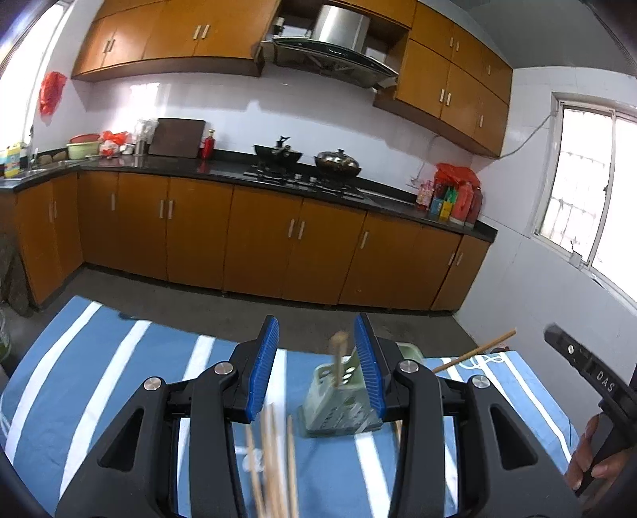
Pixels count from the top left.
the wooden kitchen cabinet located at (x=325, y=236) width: 15 inches.
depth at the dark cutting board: 56 inches.
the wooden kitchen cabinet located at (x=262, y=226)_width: 15 inches.
